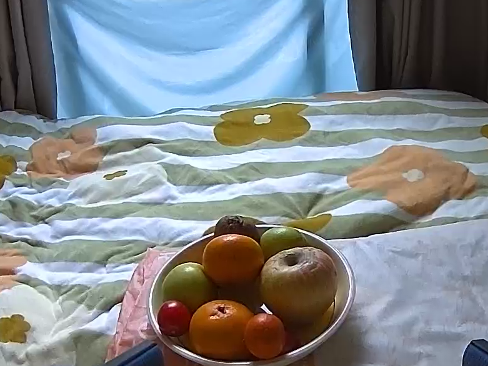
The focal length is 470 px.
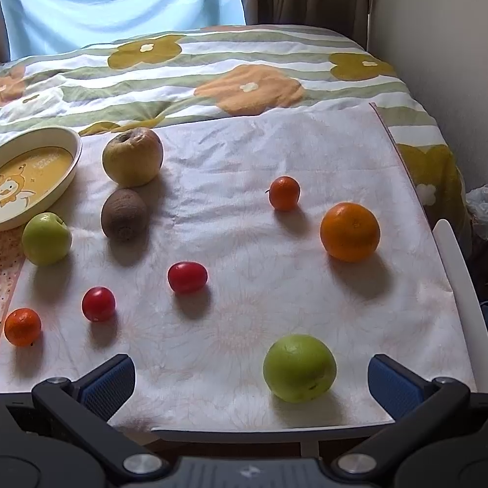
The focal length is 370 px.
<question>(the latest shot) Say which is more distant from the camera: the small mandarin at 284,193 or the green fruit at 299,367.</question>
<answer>The small mandarin</answer>
